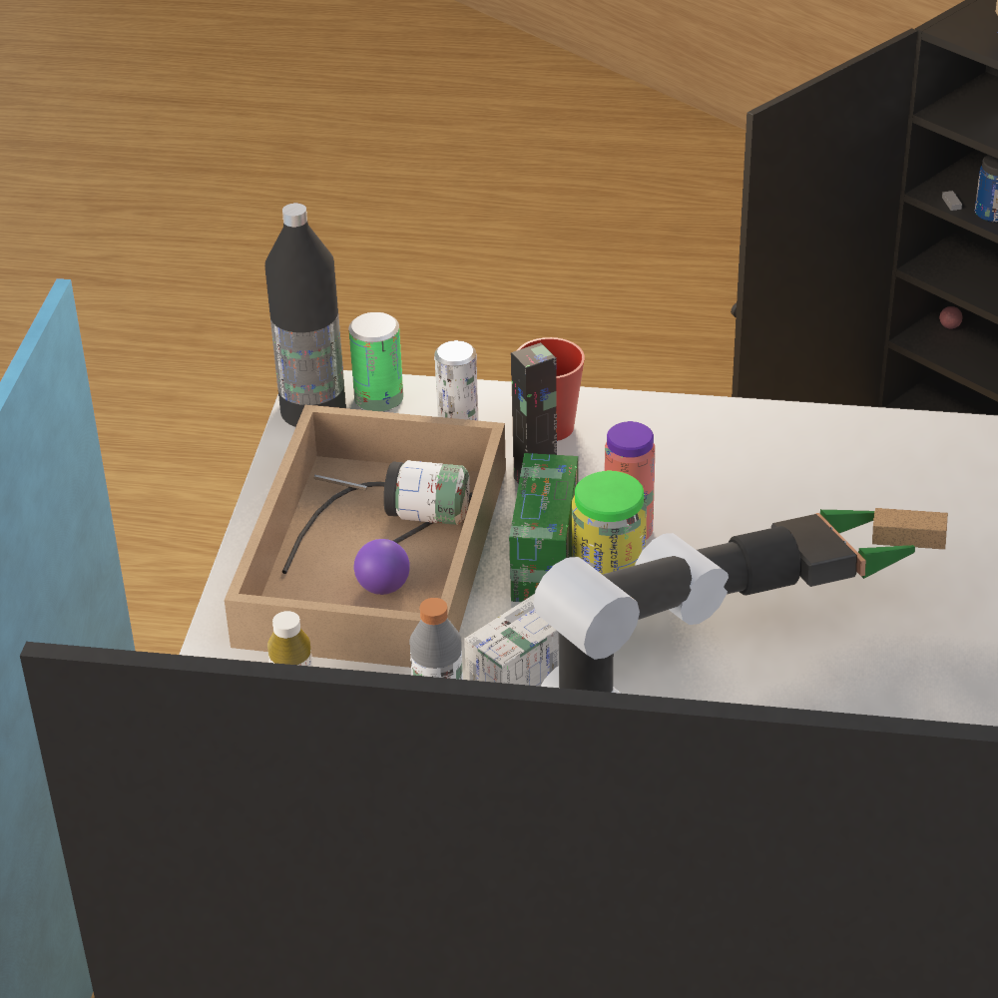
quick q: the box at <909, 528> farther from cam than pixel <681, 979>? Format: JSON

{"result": true}

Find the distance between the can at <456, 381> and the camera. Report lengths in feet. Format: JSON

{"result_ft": 9.2}

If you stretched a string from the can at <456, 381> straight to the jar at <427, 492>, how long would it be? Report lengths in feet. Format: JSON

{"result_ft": 0.6}

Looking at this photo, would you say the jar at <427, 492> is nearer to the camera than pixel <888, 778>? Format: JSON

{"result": false}

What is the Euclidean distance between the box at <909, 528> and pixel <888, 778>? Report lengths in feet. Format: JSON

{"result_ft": 2.0}

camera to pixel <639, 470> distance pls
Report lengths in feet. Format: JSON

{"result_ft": 8.7}

